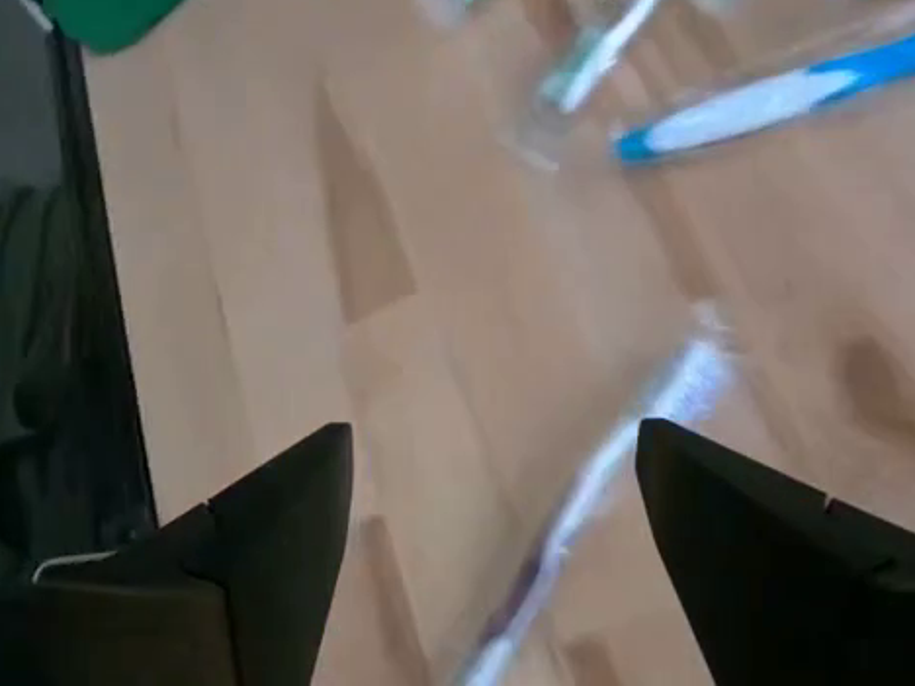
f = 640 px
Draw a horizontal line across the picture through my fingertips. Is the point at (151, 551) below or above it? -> below
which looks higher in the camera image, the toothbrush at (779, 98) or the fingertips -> the toothbrush at (779, 98)
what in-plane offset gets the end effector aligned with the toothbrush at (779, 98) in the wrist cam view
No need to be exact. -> 9 cm right, then 6 cm up
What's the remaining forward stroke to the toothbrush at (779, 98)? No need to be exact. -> 11 cm
